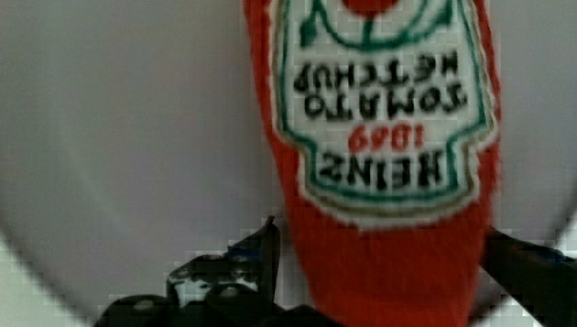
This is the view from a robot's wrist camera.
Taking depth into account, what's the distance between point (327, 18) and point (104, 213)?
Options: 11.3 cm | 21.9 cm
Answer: 11.3 cm
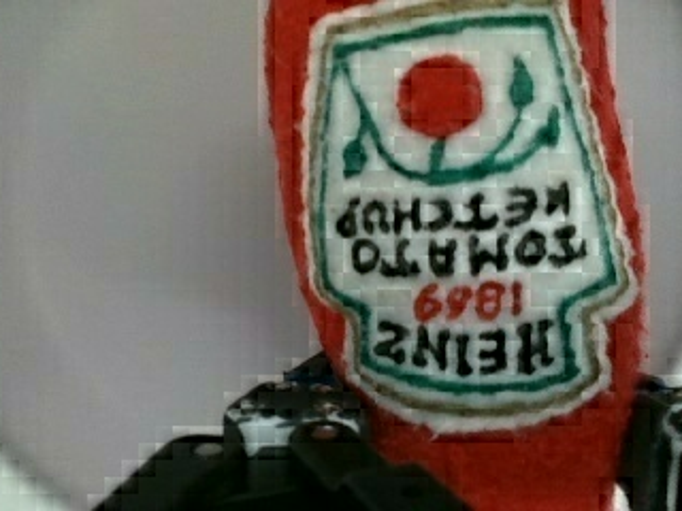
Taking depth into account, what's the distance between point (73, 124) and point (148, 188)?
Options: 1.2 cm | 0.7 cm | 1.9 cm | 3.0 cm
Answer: 3.0 cm
